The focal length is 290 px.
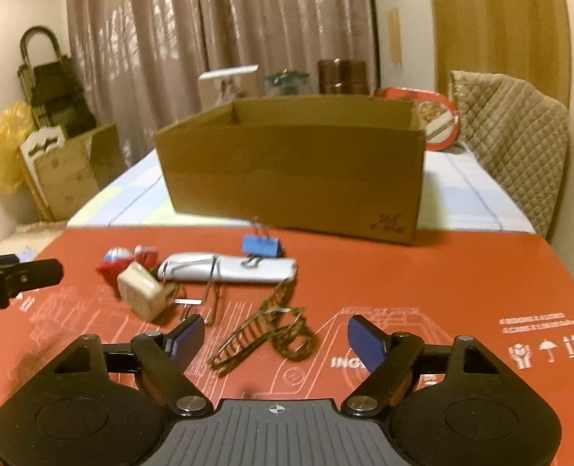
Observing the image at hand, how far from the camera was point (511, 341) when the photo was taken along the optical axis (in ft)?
0.601

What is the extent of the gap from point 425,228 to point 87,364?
36.1cm

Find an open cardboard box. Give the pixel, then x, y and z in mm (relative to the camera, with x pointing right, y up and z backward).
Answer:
(293, 175), at (7, 63, -315)

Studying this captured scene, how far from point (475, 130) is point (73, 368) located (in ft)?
2.657

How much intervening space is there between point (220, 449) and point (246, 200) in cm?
33.1

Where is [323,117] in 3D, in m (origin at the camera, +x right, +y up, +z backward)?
(0.064, 0.198, -0.470)

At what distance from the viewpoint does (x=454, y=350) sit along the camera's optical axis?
7.3 centimetres

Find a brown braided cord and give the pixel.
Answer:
(273,339)

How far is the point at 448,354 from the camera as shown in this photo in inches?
3.04

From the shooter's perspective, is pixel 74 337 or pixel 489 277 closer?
pixel 74 337

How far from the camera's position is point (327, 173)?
0.298 metres

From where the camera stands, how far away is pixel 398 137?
0.813ft

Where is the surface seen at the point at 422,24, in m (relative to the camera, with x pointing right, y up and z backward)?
(0.379, 0.585, -0.587)

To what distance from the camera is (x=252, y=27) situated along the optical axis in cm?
125.9

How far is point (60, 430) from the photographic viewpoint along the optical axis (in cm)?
3.4

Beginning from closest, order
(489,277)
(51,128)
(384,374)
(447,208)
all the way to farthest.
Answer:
(384,374) < (489,277) < (447,208) < (51,128)

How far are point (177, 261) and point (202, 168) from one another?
0.131 metres

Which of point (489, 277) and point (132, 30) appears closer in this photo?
point (489, 277)

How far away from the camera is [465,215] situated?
35.3 centimetres
